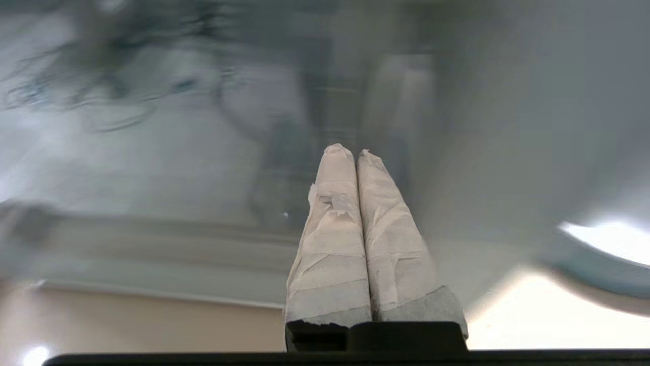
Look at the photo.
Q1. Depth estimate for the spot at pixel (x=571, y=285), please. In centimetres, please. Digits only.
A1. 27.7

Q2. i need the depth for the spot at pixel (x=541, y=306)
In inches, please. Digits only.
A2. 10.7

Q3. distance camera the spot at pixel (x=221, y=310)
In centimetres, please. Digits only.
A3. 31.3

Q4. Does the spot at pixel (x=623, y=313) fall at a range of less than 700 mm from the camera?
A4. Yes.

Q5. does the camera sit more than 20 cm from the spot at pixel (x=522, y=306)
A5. Yes.

